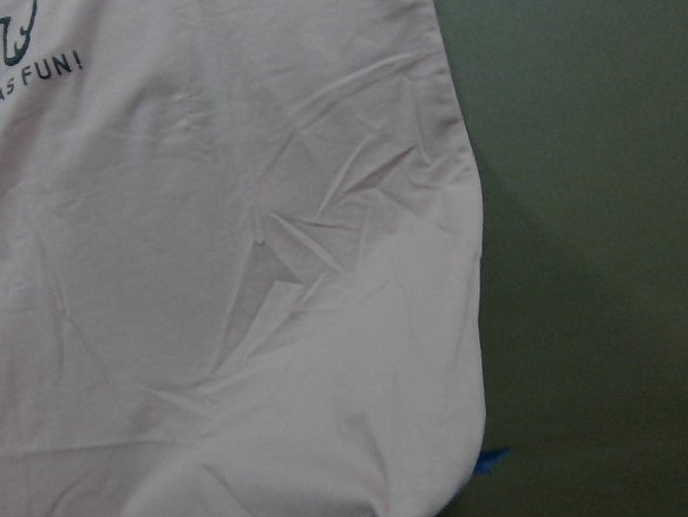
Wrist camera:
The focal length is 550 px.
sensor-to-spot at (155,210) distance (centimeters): 29.0
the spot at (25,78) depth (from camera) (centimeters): 29.7
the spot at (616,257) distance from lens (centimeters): 25.6
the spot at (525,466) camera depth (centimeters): 26.5
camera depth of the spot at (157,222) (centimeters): 29.0
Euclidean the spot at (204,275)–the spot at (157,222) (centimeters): 3.9
